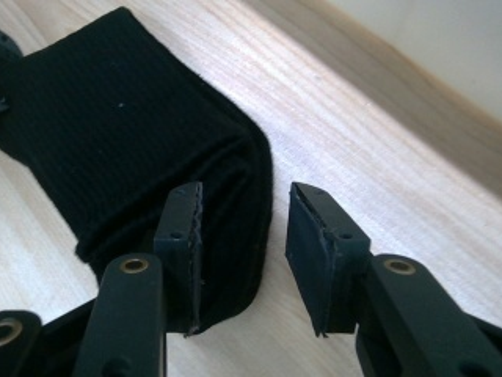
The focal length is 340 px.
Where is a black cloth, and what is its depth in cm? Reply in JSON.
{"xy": [120, 129], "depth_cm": 15.3}
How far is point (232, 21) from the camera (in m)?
0.165
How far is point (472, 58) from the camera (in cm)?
11.2
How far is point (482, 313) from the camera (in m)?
0.119
